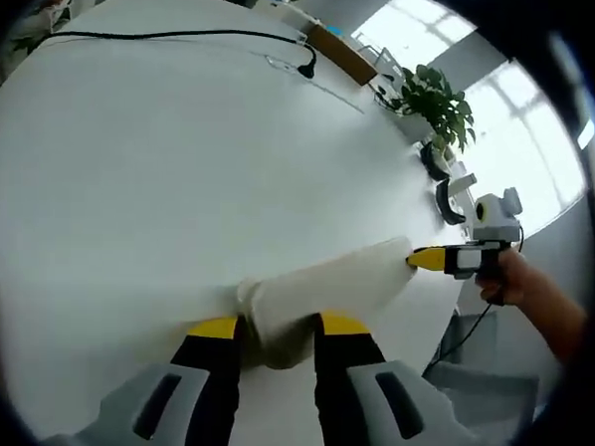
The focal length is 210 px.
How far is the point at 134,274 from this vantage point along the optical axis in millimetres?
93

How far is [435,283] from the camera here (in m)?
0.36

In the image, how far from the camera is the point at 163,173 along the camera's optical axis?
125mm

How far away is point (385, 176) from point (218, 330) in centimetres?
37.4

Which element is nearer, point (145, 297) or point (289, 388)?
point (145, 297)

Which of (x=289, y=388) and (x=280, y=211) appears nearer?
(x=289, y=388)

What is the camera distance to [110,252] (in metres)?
0.09

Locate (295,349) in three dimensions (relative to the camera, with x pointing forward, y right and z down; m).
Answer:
(0.098, -0.001, 0.067)

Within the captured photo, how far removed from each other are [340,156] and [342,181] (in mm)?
49

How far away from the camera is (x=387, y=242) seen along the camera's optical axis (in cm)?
22.1

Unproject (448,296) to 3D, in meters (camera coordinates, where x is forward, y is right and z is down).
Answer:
(0.410, 0.385, 0.185)

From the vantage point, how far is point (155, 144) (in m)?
0.13

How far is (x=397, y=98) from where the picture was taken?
632 millimetres

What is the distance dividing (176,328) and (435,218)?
662 millimetres

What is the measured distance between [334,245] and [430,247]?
12.7cm

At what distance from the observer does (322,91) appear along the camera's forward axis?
370 millimetres

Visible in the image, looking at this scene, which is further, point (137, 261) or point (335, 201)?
point (335, 201)

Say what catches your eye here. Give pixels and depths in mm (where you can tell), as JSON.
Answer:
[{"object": "plug", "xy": [308, 69], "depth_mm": 340}, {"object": "white table", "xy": [174, 158], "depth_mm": 134}, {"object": "potted plant", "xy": [433, 104], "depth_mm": 628}, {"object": "black cable", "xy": [174, 35]}]
